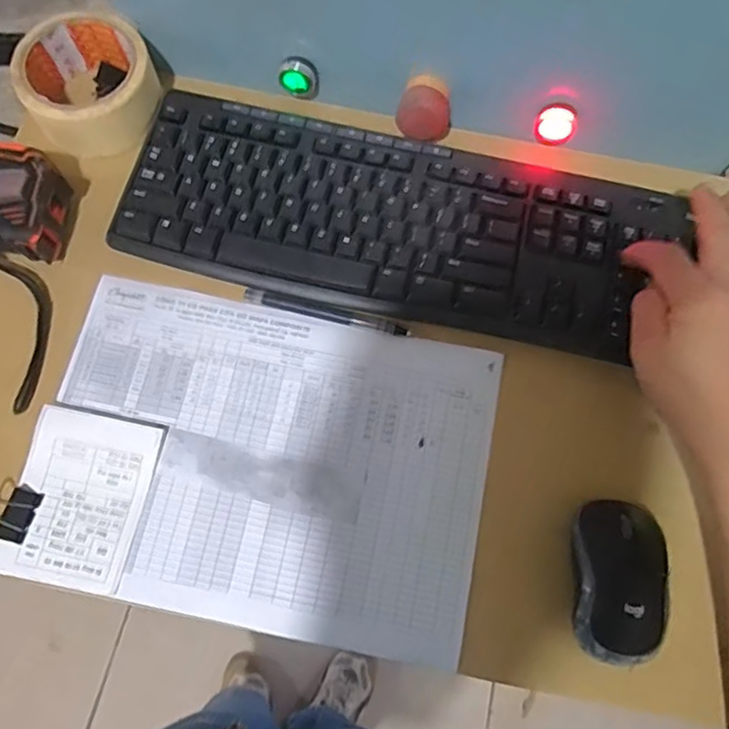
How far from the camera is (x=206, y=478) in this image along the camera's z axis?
413 millimetres

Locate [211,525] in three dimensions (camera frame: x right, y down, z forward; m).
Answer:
(-0.099, 0.104, 0.404)

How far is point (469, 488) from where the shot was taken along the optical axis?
0.415 meters

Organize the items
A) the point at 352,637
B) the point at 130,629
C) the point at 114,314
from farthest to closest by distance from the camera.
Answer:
the point at 130,629, the point at 114,314, the point at 352,637

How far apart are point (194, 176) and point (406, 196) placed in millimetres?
156

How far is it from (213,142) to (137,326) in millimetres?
149

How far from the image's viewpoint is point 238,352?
0.438 m

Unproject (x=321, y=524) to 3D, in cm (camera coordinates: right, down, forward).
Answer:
(-2.8, 10.4, 40.6)

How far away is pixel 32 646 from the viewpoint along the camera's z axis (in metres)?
1.302

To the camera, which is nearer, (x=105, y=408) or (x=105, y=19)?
(x=105, y=408)

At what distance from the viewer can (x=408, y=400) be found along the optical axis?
43.1cm

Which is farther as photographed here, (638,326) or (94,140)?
(94,140)

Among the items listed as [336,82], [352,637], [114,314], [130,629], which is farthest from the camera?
[130,629]

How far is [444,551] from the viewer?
0.403 meters

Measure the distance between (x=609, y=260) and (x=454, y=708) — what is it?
120.3 cm

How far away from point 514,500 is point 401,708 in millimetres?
1116

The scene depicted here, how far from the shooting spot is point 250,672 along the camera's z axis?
1308 millimetres

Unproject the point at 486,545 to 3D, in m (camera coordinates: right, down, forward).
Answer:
(0.079, 0.117, 0.406)

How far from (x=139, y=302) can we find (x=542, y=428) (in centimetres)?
29.5

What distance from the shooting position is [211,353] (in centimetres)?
43.7

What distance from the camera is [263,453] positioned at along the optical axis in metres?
0.419

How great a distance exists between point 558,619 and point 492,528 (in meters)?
0.067
